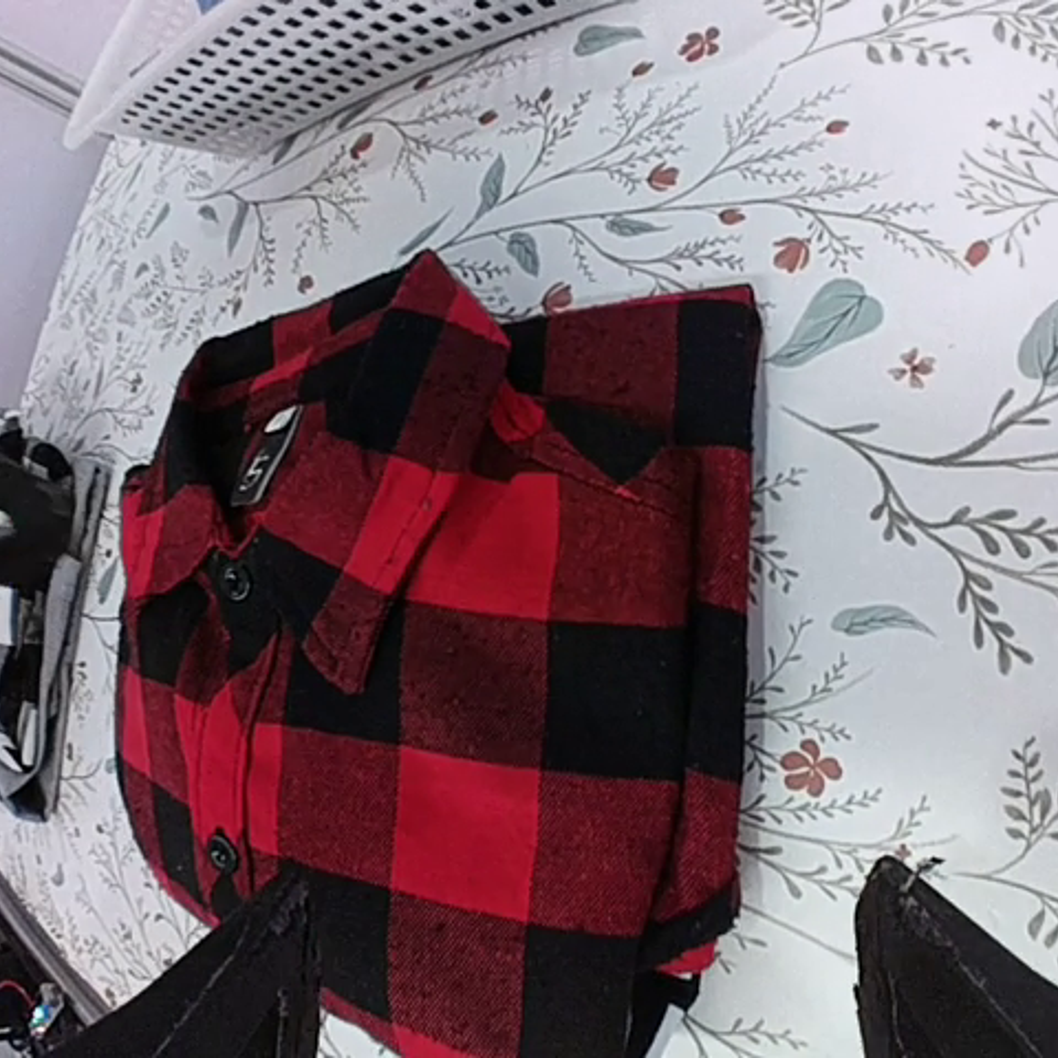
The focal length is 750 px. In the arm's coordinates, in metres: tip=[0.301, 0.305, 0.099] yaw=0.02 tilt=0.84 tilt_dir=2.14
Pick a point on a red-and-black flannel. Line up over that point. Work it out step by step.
Red-and-black flannel: pixel (433, 677)
Where the gripper would land: (774, 815)
Gap right in the picture ~ -0.073 m
Gap up in the picture ~ 0.037 m
Picture right, in the arm's axes = (cos(yaw), sin(yaw)) = (cos(0.02), sin(0.02)) = (1.000, 0.020)
Picture up, in the arm's axes = (-sin(yaw), cos(yaw)) = (-0.020, 1.000)
Move = gap right * picture right + gap up * picture up = -0.073 * (1.000, 0.020) + 0.037 * (-0.020, 1.000) = (-0.074, 0.036) m
Target = tip + move = (0.301, 0.305) + (-0.074, 0.036) = (0.227, 0.341) m
Length of the move = sqrt((-0.074)**2 + 0.036**2) = 0.082 m
Lined up to begin with (within 0.02 m)? 0.082 >= 0.02, so no
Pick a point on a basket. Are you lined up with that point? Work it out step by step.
Basket: pixel (228, 78)
Where the gripper would land: (774, 815)
Gap right in the picture ~ -0.185 m
Gap up in the picture ~ 0.291 m
Picture right, in the arm's axes = (cos(yaw), sin(yaw)) = (cos(0.02), sin(0.02)) = (1.000, 0.020)
Picture up, in the arm's axes = (-sin(yaw), cos(yaw)) = (-0.020, 1.000)
Move = gap right * picture right + gap up * picture up = -0.185 * (1.000, 0.020) + 0.291 * (-0.020, 1.000) = (-0.191, 0.287) m
Target = tip + move = (0.301, 0.305) + (-0.191, 0.287) = (0.110, 0.592) m
Length of the move = sqrt((-0.191)**2 + 0.287**2) = 0.345 m
Lined up (within 0.02 m)? 0.345 >= 0.02, so no
